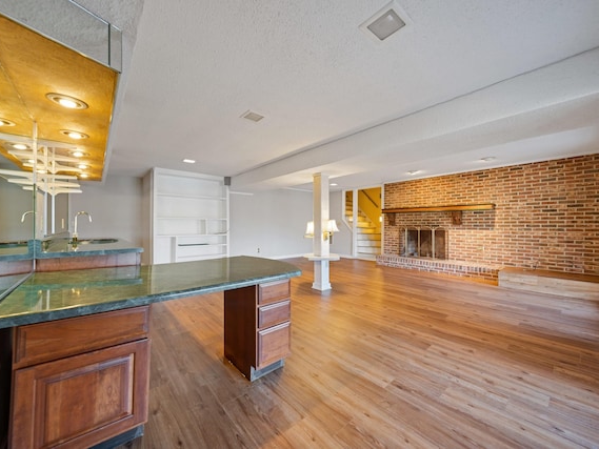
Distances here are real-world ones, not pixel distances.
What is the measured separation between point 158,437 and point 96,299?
883 mm

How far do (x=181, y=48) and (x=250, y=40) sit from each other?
50cm

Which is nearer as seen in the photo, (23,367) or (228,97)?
(23,367)

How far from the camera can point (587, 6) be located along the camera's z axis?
1395 mm

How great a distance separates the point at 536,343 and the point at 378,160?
2675 mm

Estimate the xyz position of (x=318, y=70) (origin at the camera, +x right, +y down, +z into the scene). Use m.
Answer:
(0.15, -1.21, 2.01)

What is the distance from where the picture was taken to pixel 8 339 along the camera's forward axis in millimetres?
1392

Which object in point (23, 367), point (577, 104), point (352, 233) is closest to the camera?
point (23, 367)

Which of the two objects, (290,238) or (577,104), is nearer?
(577,104)

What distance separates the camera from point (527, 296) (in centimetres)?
407

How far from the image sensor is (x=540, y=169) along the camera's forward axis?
478 cm

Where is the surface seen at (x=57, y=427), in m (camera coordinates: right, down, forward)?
(-1.10, 0.92, 1.18)

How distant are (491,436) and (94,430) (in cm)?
210

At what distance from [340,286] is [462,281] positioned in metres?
2.52

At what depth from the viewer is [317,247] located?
15.1 feet

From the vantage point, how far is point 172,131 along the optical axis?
3.39 meters

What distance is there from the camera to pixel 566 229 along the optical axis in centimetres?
447

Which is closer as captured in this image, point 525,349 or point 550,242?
point 525,349

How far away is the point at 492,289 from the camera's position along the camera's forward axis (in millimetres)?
4432

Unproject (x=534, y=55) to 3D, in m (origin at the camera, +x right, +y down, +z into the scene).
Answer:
(1.69, -1.22, 1.80)

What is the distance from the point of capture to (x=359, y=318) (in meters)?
3.21

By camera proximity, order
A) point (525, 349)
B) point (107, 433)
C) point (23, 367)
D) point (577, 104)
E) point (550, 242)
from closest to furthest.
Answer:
1. point (23, 367)
2. point (107, 433)
3. point (577, 104)
4. point (525, 349)
5. point (550, 242)

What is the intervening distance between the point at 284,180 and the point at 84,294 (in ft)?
14.2
